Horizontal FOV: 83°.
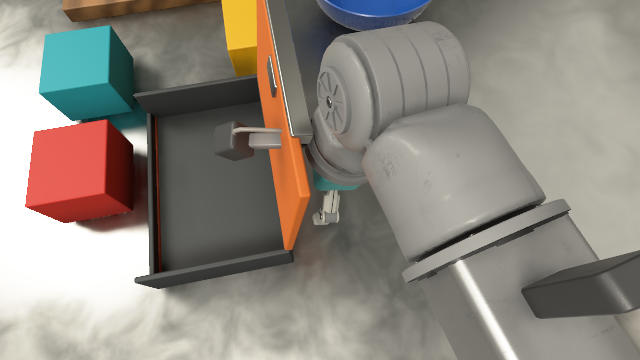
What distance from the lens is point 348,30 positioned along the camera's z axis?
20.96 inches

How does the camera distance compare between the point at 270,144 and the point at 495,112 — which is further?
the point at 495,112

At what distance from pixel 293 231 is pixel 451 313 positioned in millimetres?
153

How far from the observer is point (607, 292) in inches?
4.04

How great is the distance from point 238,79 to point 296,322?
28.2cm

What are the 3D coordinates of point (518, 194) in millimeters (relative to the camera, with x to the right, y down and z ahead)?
(84, 6, 154)

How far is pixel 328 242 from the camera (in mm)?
413

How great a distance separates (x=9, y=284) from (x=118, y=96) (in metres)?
0.240

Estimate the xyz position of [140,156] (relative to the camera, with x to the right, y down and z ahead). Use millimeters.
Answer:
(-224, -29, 456)

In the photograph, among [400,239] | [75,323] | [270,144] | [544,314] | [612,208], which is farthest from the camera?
[612,208]

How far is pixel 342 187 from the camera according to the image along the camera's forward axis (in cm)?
31.8

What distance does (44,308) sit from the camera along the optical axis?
388 mm

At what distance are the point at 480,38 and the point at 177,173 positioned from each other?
456 millimetres

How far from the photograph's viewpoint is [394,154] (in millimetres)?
175

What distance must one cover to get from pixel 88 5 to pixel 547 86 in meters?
0.651

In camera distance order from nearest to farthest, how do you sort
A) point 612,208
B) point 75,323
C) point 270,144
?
1. point 270,144
2. point 75,323
3. point 612,208

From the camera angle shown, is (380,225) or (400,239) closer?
(400,239)

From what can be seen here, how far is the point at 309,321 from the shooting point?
1.252 ft

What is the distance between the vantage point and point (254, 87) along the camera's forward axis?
45.1 cm

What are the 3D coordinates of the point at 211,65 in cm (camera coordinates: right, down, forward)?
(-15.1, -16.0, 51.0)

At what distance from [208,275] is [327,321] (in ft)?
0.435

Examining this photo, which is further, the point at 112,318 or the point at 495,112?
the point at 495,112

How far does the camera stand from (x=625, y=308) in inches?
3.92
